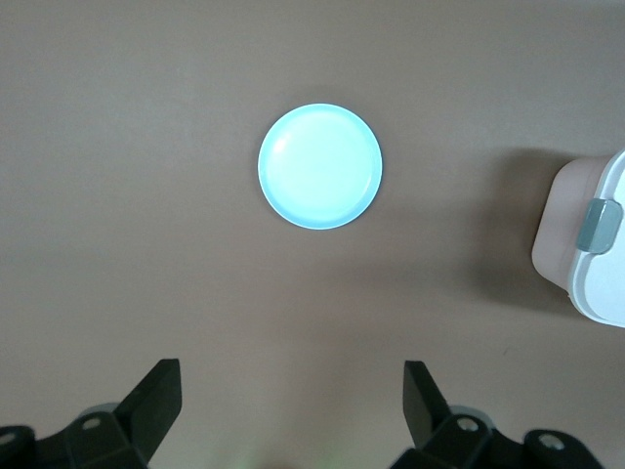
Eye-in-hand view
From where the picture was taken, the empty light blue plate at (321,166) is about 58 cm away.
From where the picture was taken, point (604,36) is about 56 cm away.
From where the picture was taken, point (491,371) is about 66 cm away.
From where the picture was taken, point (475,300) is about 63 cm away.
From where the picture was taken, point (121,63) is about 55 cm away.
